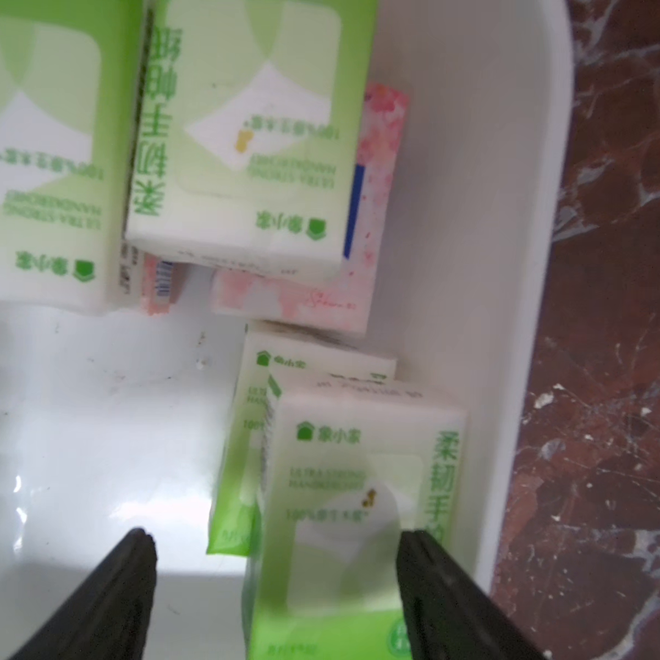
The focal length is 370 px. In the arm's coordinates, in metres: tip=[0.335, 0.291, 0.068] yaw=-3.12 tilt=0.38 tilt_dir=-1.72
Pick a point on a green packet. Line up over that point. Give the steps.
Green packet: pixel (14, 108)
Where the gripper would land: (278, 543)
Gap right in the picture ≈ -0.057 m
Gap up in the picture ≈ 0.096 m
Picture right, in the arm's axes = (cos(yaw), sin(yaw)) = (cos(-3.12), sin(-3.12)) = (-1.000, -0.022)
Picture up, in the arm's axes = (-sin(yaw), cos(yaw)) = (0.022, -1.000)
Move = gap right × picture right + gap up × picture up = -0.057 × (-1.000, -0.022) + 0.096 × (0.022, -1.000) = (0.059, -0.095) m
Target = tip + move = (0.335, 0.291) + (0.059, -0.095) = (0.394, 0.196) m
Distance to move = √(0.059² + (-0.095)²) = 0.112 m
Already lined up (within 0.02 m)? 0.112 ≥ 0.02, so no
